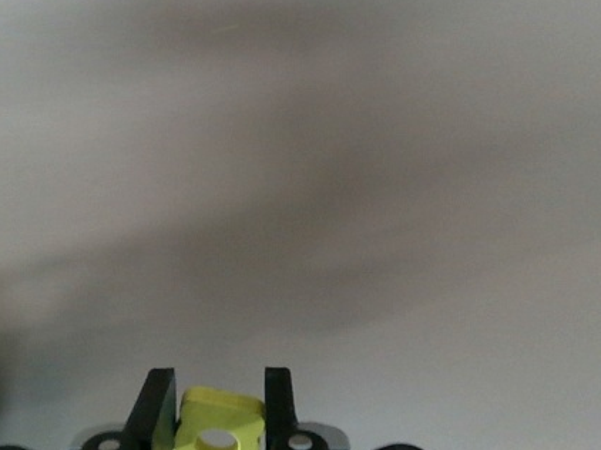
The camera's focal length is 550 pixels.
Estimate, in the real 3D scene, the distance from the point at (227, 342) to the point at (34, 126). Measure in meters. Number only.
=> 0.112
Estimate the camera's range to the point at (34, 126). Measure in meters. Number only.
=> 0.176
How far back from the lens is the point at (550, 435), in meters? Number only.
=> 0.275
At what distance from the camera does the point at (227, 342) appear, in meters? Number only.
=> 0.227
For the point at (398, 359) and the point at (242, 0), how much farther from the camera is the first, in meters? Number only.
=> 0.075
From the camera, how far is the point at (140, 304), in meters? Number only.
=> 0.214
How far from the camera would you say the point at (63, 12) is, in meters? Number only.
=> 0.161
